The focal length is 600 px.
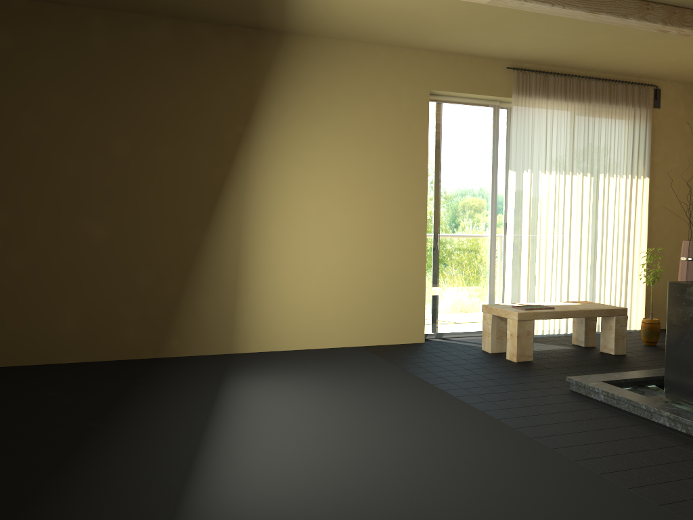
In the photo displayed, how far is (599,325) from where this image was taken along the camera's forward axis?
6166 mm

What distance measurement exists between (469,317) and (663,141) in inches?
114

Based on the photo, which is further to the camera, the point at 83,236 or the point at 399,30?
the point at 399,30

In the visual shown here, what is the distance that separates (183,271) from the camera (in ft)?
15.7

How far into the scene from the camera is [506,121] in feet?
19.6

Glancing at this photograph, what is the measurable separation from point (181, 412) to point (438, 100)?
3.73m

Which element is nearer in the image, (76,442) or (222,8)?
(76,442)

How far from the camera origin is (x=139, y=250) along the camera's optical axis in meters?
4.67

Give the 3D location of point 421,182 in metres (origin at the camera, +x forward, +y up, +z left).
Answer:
(5.46, 0.62, -0.69)

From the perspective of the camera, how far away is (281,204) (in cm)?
503

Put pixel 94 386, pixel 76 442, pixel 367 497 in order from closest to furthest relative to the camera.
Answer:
pixel 367 497
pixel 76 442
pixel 94 386

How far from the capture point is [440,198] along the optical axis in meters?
5.73

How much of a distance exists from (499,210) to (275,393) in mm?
3228

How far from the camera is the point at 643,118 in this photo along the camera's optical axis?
625cm

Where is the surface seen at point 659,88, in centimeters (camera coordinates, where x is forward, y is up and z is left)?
(637, 172, -332)

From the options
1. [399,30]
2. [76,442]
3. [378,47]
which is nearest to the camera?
[76,442]

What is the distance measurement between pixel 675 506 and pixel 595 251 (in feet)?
13.5

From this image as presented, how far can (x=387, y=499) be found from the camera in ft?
7.67

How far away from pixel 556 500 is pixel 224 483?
1328 millimetres

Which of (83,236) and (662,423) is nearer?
(662,423)

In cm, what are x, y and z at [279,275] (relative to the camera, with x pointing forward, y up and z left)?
(505, -21, 56)

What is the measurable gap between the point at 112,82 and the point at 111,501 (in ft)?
10.8

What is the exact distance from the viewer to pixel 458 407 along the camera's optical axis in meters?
3.54
